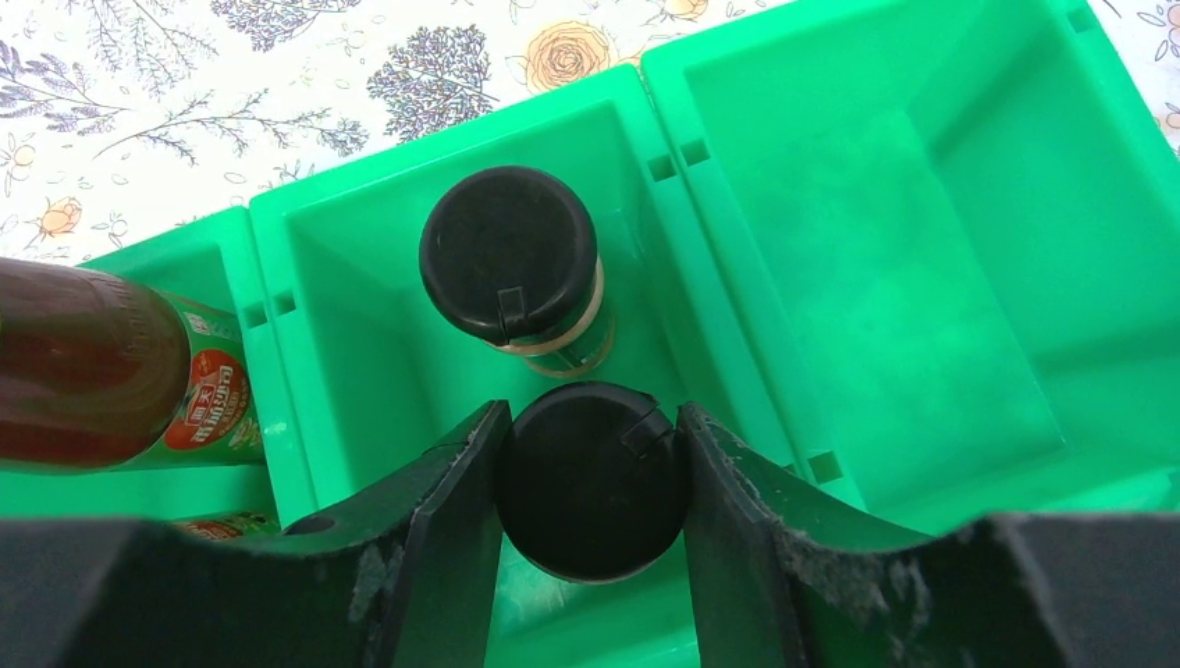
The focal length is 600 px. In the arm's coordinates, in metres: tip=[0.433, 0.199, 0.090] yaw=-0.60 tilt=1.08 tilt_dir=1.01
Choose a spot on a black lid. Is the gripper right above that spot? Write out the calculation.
Black lid: at (509, 244)
Spot straight below the gripper: (592, 414)
Error right in the picture ≈ -0.015 m
Error up in the picture ≈ 0.037 m
Picture right, in the arm's axes = (cos(yaw), sin(yaw)) = (cos(-0.60), sin(-0.60)) = (0.825, -0.565)
Picture up, in the arm's axes = (-sin(yaw), cos(yaw)) = (0.565, 0.825)
Move = error right × picture right + error up × picture up = -0.015 × (0.825, -0.565) + 0.037 × (0.565, 0.825) = (0.009, 0.039) m
Target = tip + move = (0.433, 0.199) + (0.009, 0.039) = (0.442, 0.238) m
Length of the move = √(0.009² + 0.039²) = 0.040 m
Lined up (within 0.02 m)? 0.040 ≥ 0.02, so no
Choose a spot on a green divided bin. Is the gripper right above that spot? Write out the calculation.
Green divided bin: at (931, 174)
Spot straight below the gripper: (592, 414)
Error right in the picture ≈ 0.126 m
Error up in the picture ≈ 0.099 m
Picture right, in the arm's axes = (cos(yaw), sin(yaw)) = (cos(-0.60), sin(-0.60)) = (0.825, -0.565)
Picture up, in the arm's axes = (-sin(yaw), cos(yaw)) = (0.565, 0.825)
Move = error right × picture right + error up × picture up = 0.126 × (0.825, -0.565) + 0.099 × (0.565, 0.825) = (0.160, 0.010) m
Target = tip + move = (0.433, 0.199) + (0.160, 0.010) = (0.593, 0.209) m
Length of the move = √(0.160² + 0.010²) = 0.160 m
Lined up (within 0.02 m)? 0.160 ≥ 0.02, so no
